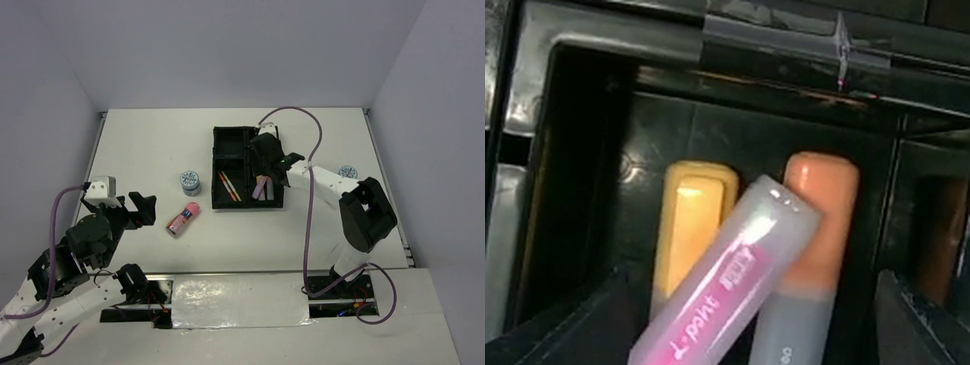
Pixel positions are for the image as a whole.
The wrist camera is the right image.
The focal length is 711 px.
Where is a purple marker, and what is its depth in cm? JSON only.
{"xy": [711, 315], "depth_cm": 21.1}
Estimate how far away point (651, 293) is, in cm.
23.7
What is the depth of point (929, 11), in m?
0.239
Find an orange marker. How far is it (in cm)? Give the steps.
Location: (799, 333)
Edges: (757, 323), (826, 337)
Size in pixels = √((826 - 757)² + (337 - 323)²) = 70 px
Actual size ≈ 2.3 cm
Distance from the camera = focal length · actual size / size in pixels = 711 · 2.3 / 70 = 23.4 cm
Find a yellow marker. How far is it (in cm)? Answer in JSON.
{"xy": [694, 195], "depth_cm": 21.6}
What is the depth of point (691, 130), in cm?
23.6
